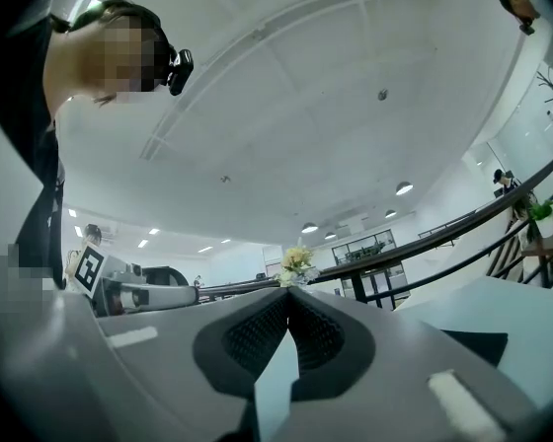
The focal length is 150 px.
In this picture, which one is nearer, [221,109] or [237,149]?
[221,109]

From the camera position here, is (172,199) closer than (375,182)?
Yes

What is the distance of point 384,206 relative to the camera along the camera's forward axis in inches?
224.28

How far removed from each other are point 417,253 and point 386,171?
4.928 meters

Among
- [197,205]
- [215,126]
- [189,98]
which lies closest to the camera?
[189,98]

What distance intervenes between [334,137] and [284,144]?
3.826ft

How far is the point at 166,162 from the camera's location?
264.1 centimetres

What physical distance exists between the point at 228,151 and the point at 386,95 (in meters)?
3.019

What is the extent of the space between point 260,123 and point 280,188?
2.137 metres

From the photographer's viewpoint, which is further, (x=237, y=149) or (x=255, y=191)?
(x=255, y=191)

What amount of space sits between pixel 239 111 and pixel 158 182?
2089 mm

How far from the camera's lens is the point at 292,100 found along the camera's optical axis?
2124 millimetres

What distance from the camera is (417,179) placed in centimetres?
367.6

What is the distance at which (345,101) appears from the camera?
215.2cm

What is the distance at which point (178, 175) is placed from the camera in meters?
2.867

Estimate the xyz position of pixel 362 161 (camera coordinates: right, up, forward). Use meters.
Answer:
(2.495, 1.735, 3.729)

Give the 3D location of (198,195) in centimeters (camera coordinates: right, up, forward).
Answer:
(-180.5, 56.8, 327.1)

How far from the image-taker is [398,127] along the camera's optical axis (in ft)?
8.667

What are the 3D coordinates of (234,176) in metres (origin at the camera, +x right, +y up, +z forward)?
(-1.054, 1.108, 3.581)

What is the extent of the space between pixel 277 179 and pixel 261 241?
2136 mm

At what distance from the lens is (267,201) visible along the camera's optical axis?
4823 millimetres

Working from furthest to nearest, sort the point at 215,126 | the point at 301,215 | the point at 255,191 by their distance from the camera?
the point at 301,215
the point at 255,191
the point at 215,126

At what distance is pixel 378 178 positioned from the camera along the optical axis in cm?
442.0
